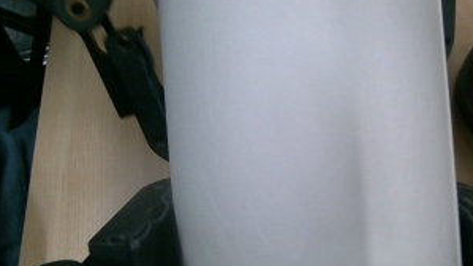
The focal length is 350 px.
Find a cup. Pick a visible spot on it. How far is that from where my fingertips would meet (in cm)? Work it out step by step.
Where the fingertips would meet: pixel (303, 200), depth ≈ 11.2 cm
Cup: pixel (314, 181), depth ≈ 6.4 cm
Forward = object depth - fingertip depth = 6.4 - 11.2 = -4.8 cm
Right of the fingertips ≈ -0.2 cm
Down from the fingertips ≈ -0.6 cm
Straight-line distance = √(forward² + right² + down²) = √((-4.8)² + (-0.2)² + (-0.6)²) = 4.8 cm
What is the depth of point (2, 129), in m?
0.23
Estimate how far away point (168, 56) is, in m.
0.08
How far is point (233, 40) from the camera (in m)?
0.07
